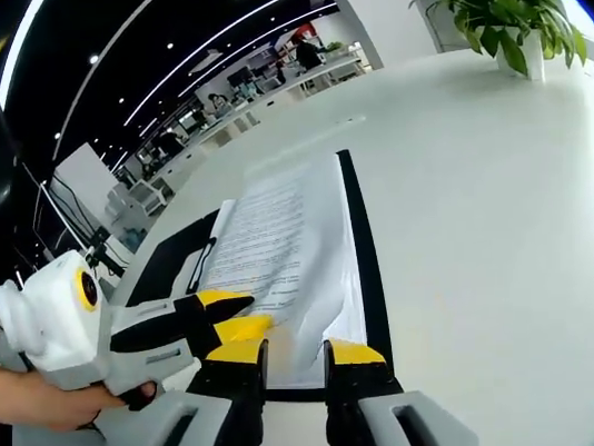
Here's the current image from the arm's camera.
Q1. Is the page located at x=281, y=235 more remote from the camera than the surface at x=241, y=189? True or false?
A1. False

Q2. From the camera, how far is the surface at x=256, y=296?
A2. 0.198 m

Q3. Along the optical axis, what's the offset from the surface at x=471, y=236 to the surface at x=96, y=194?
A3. 2.953 m

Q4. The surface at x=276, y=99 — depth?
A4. 2.139 m

